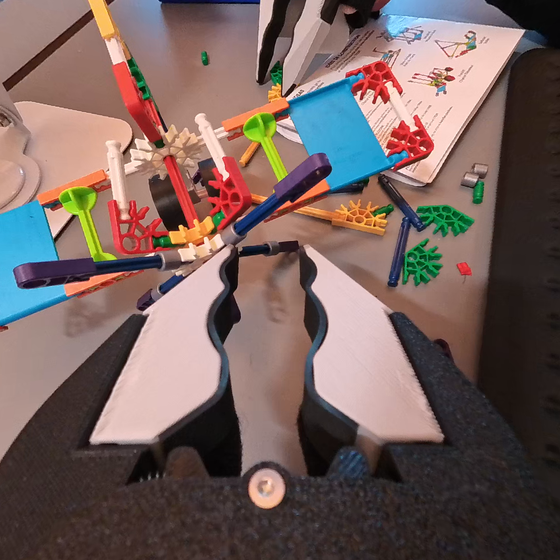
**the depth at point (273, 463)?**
17 cm

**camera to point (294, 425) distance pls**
18 cm

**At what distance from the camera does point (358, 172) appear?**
16 cm

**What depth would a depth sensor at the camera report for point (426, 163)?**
24 cm

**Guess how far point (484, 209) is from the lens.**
23 cm

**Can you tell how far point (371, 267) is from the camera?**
22 cm

